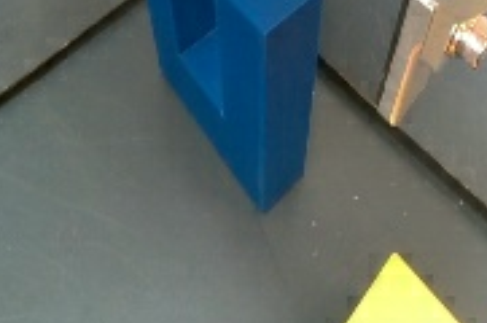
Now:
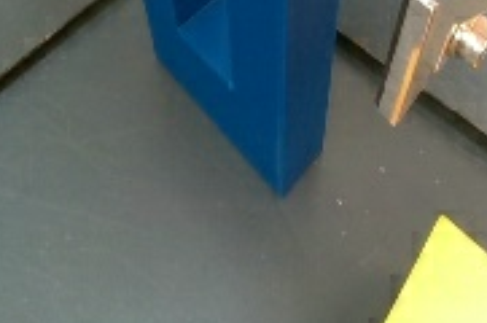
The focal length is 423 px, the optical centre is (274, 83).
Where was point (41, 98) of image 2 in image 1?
[57, 100]
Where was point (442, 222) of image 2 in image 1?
[394, 258]
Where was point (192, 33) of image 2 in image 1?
[192, 60]
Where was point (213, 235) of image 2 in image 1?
[201, 242]
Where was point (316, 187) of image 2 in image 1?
[294, 207]
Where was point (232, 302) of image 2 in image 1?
[213, 304]
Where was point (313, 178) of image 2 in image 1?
[293, 200]
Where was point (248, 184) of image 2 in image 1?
[235, 199]
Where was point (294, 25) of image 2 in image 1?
[273, 81]
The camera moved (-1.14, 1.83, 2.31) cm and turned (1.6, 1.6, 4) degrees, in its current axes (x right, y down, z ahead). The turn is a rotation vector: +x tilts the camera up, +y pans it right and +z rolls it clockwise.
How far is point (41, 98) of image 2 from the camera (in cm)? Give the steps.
In image 1: (57, 100)
Lens distortion: small
Without the rotation = (57, 100) rotated by (-1.6, -1.6, -4) degrees = (44, 128)
Shift in y = 128 - 98 = 30 px
Pixels from centre = 128 - 83 = 45 px
Depth = (focal length * move down - pixels from centre * move ahead) / shift = (423 * 1.83 - 45 * 2.31) / 30 = (774.09 - 103.95) / 30 = 670.14 / 30 = 22.3 cm
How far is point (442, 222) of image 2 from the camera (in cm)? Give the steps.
In image 1: (394, 258)
Lens distortion: small, but non-square pixels can throw off triangulation
Estimated depth ~ 14.8 cm
